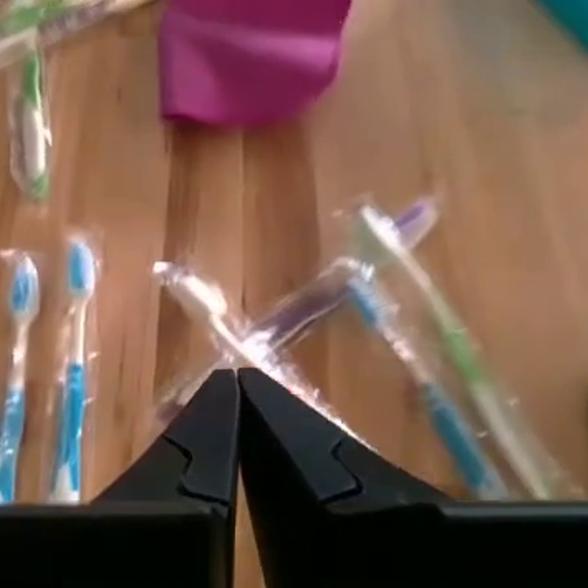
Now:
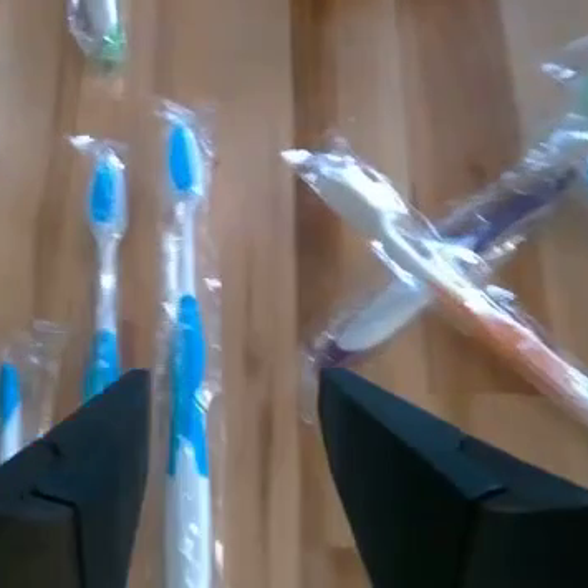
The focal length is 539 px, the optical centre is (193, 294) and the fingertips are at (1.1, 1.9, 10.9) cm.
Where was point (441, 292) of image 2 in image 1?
[249, 364]
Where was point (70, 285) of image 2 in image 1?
out of view
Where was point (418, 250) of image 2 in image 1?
[235, 336]
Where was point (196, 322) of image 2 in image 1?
[80, 383]
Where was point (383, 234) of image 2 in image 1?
[211, 324]
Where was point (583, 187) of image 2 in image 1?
[352, 297]
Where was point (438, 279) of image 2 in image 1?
[247, 356]
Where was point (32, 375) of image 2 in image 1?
out of view
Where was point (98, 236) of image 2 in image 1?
[16, 320]
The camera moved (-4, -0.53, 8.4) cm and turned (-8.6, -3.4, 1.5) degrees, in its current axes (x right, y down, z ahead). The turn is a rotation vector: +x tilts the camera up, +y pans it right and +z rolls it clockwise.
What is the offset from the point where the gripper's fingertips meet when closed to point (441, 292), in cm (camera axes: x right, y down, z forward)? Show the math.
Match in image 1: (249, 364)
Lens distortion: small
Without the rotation = (249, 364) rotated by (8.6, 3.4, -1.5) degrees = (282, 281)
Shift in x = 282 − 441 = -159 px
Pixels from centre = 282 − 193 = 89 px
Depth = (focal length × move right − pixels from centre × move ahead) / shift = (539 × (-4) − 89 × 8.4) / (-159) = (-2156 − 747.6) / (-159) = -2903.6 / (-159) = 18.3 cm
Right of the camera = (x − centre x) × depth / focal length = (441 − 193) × 18.3 / 539 = 8.4 cm
Down from the camera = (y − centre y) × depth / focal length = (292 − 294) × 18.3 / 539 = -0.1 cm
From the fingertips = (right, down, depth) − fingertips = (8.4, -0.1, 18.3) − (1.1, 1.9, 10.9) = (7.3, -2.0, 7.4) cm
Between the fingers? no
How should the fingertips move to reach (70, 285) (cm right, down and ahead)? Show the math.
Match in image 1: out of view, so can't triangulate
Depth ≈ 19.8 cm
Right of the camera = (x − centre x) × depth / focal length = (70 − 193) × 19.8 / 539 = -4.5 cm
Down from the camera = (y − centre y) × depth / focal length = (285 − 294) × 19.8 / 539 = -0.3 cm
From the fingertips = (right, down, depth) − fingertips = (-4.5, -0.3, 19.8) − (1.1, 1.9, 10.9) = (-5.6, -2.2, 8.9) cm
Between the fingers? no
